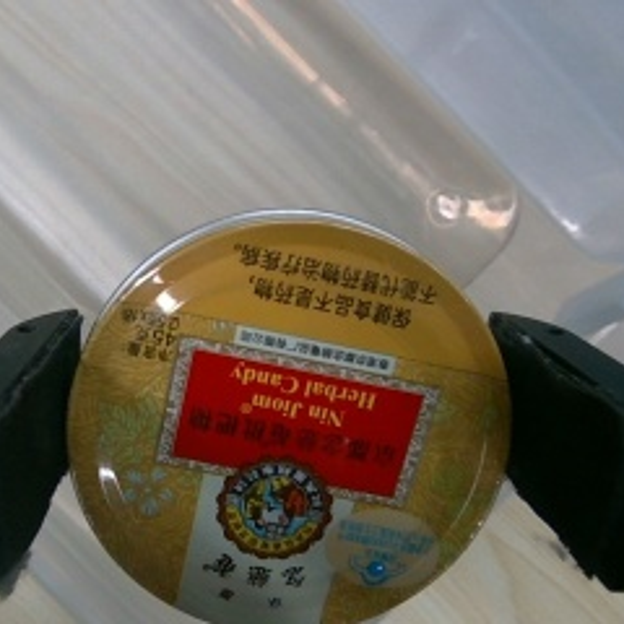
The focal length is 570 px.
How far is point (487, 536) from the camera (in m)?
0.222
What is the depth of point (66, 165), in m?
0.216
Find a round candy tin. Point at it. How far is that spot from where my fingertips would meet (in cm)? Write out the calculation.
Where the fingertips would meet: at (277, 344), depth ≈ 11.2 cm
Round candy tin: at (289, 404), depth ≈ 7.7 cm
Ahead = object depth - fingertip depth = 7.7 - 11.2 = -3.5 cm
Right of the fingertips ≈ -0.1 cm
Down from the fingertips ≈ 0.6 cm
Straight-line distance = √(ahead² + right² + down²) = √((-3.5)² + (-0.1)² + 0.6²) = 3.6 cm
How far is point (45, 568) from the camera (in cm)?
22.1
